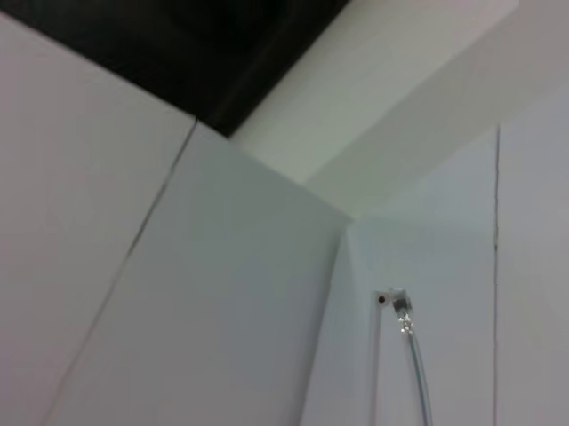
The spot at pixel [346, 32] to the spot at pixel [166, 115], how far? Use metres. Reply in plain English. Roughly 1.42 m.
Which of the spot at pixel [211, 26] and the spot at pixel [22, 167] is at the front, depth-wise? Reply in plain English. The spot at pixel [22, 167] sits closer.
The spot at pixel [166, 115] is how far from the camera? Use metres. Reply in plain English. It's roughly 1.02 m from the lens.
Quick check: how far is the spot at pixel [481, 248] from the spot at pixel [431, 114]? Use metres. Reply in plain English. Close to 0.64 m.
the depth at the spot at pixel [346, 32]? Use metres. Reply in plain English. That's 2.23 m.
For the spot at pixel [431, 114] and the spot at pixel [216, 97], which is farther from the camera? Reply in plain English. The farther one is the spot at pixel [216, 97].
